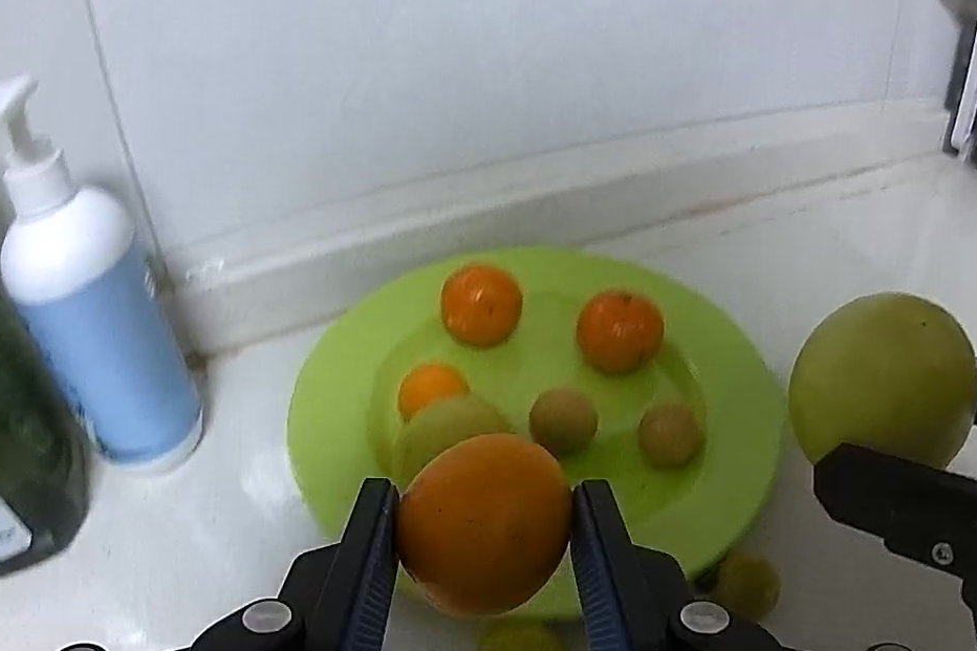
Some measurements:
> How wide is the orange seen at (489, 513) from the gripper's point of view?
About 0.032m.
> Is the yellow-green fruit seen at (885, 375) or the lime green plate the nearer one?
The yellow-green fruit.
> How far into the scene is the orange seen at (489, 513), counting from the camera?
About 0.104m.
